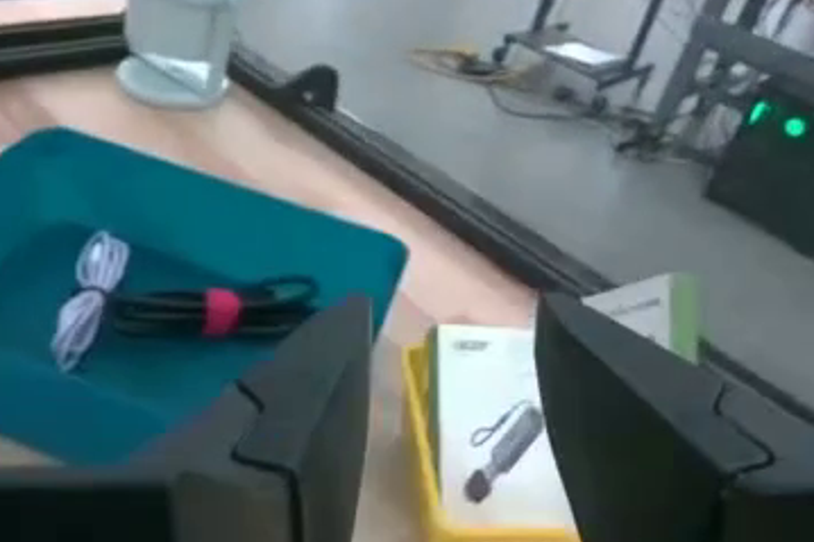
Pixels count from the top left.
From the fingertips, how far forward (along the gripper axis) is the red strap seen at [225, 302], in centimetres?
28.6 cm.
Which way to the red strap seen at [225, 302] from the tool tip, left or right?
Left.
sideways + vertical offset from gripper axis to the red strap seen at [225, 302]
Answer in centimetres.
Left 10.5 cm, down 15.5 cm.
